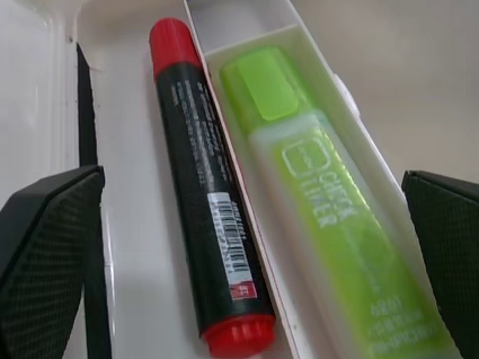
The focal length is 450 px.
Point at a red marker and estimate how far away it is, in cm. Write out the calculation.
Location: (206, 222)
Opposite edges: (176, 193), (238, 182)
Apparent span = sqrt((238 - 176)^2 + (193 - 182)^2) = 63 px
Physical span: about 1.8 cm
Distance = focal length * physical span / apparent span = 450 * 1.8 / 63 = 12.9 cm
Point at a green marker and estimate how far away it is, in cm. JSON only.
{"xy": [338, 220], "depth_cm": 11.3}
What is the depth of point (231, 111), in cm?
15.2
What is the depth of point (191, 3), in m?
0.20
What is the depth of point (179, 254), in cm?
13.6
